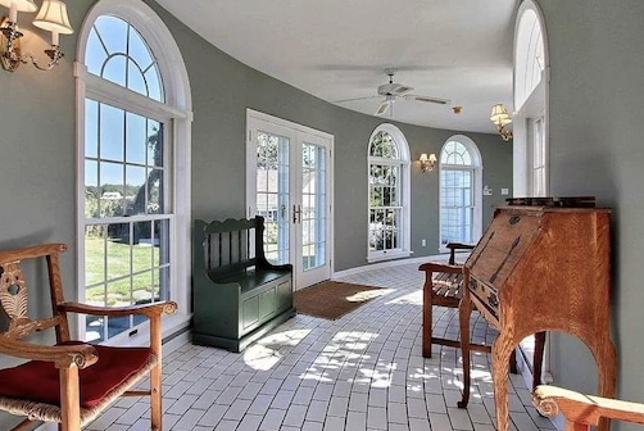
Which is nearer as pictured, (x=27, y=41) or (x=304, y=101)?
(x=27, y=41)

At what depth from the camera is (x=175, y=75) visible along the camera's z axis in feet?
11.0

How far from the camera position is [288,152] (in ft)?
17.7

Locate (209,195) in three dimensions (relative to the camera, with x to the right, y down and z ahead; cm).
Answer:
(-103, -19, 389)

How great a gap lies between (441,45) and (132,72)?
8.89ft

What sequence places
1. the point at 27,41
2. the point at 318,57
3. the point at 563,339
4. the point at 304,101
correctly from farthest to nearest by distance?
the point at 304,101
the point at 318,57
the point at 563,339
the point at 27,41

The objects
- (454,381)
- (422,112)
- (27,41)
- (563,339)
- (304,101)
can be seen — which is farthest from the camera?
(422,112)

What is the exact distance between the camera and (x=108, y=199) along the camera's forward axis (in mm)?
2713

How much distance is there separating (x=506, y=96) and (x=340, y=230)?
3.01 metres

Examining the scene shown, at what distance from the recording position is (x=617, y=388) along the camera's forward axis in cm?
176

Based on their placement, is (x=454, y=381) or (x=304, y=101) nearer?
(x=454, y=381)

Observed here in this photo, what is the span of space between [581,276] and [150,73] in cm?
300

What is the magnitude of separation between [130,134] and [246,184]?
1.74 meters

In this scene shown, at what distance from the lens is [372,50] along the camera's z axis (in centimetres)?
408

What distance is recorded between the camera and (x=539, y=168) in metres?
3.21

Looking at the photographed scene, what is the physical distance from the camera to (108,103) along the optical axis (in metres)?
2.68

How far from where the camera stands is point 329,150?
6317 mm

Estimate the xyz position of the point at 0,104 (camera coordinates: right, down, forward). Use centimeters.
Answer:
(-141, -49, 181)

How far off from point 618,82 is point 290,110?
4.12 metres

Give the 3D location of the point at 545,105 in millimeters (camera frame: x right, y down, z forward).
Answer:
(1263, -624, 2462)

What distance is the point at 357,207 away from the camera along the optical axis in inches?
279

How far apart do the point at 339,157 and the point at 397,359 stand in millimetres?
3876

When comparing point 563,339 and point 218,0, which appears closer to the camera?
point 563,339
